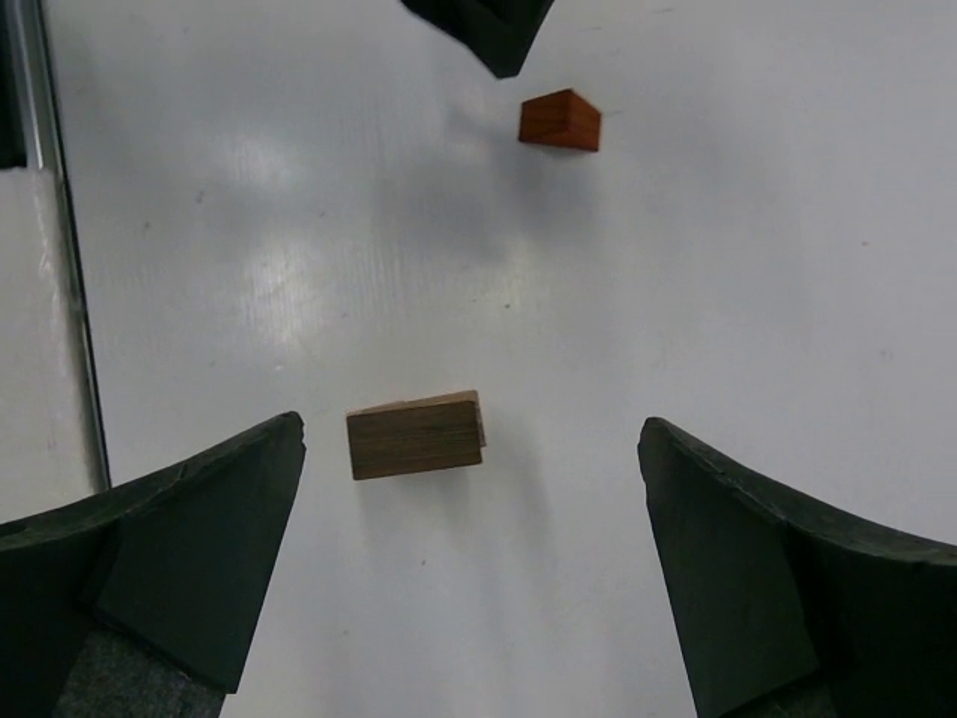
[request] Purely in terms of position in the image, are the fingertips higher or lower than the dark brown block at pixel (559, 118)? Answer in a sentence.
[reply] The fingertips are lower in the image.
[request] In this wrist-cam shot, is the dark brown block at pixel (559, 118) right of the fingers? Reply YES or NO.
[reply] YES.
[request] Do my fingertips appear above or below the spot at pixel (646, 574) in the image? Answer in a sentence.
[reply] The fingertips appear above the spot at pixel (646, 574) in the image.
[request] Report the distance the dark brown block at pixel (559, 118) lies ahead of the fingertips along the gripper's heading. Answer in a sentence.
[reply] For the fingertips to be even with the dark brown block at pixel (559, 118), the arm must advance 294 mm.
